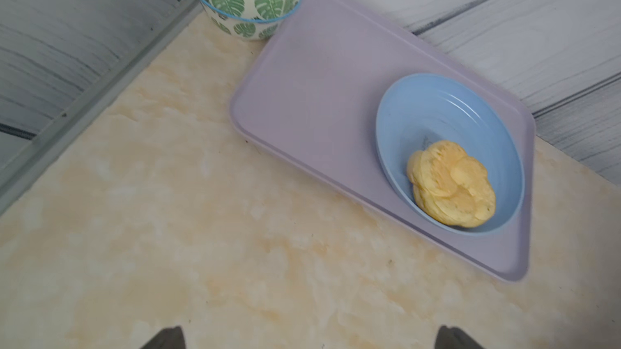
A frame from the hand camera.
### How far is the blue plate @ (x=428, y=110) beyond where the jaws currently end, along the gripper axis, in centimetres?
Still 29.3 centimetres.

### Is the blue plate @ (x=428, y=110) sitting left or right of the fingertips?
Hmm, right.

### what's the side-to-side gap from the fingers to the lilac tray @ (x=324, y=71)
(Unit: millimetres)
Around 28 millimetres to the right.

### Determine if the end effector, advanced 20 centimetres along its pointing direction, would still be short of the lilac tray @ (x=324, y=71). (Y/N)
Y

